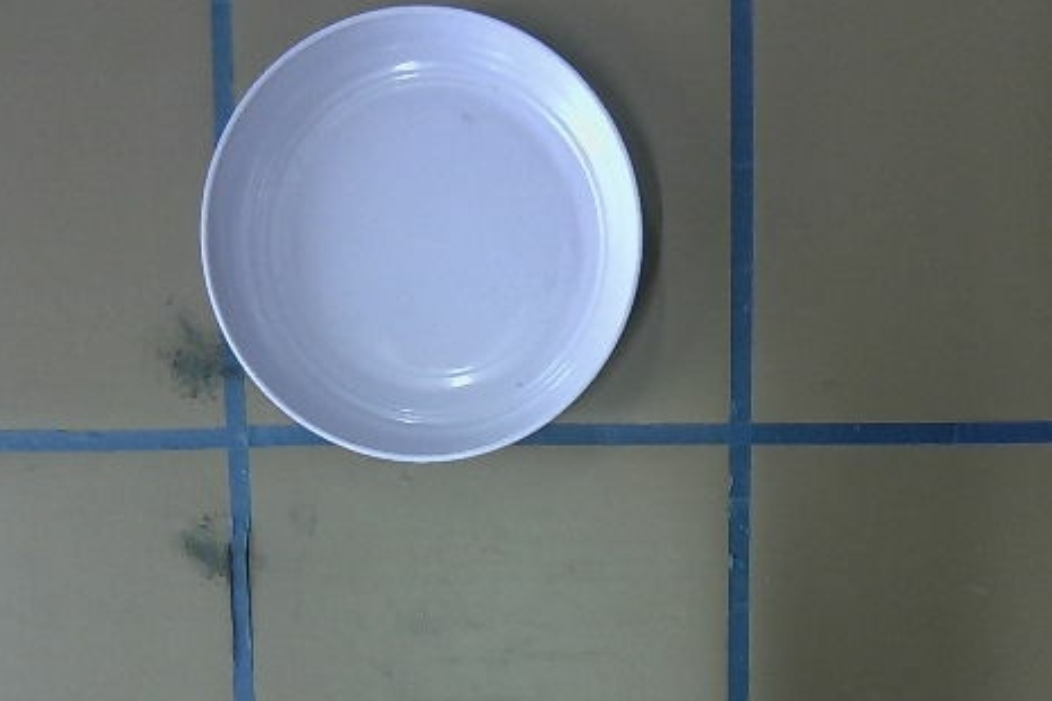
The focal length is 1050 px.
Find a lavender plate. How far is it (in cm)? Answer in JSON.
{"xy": [424, 229], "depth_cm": 48.7}
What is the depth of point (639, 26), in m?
0.475
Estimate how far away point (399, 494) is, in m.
0.501
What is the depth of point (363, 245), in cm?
49.0
